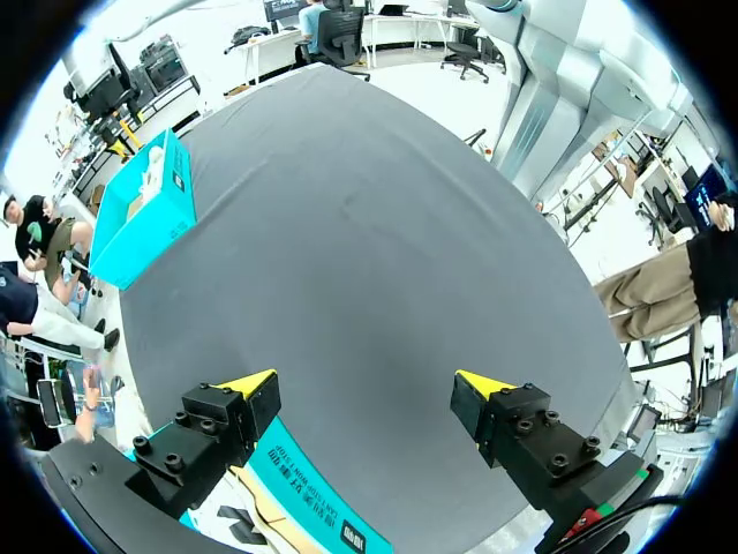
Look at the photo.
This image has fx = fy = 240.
> Figure out whether the point at x=391, y=142 or the point at x=241, y=362 is nearer the camera.
the point at x=241, y=362
> Figure out whether the point at x=218, y=210 or the point at x=414, y=469 is nearer the camera.
the point at x=414, y=469
> Compute the depth of the point at x=239, y=180 in camera coordinates. Use mm.
484 mm
> Where along the depth axis is the point at x=393, y=174, counting from the camera, in mm?
469 mm
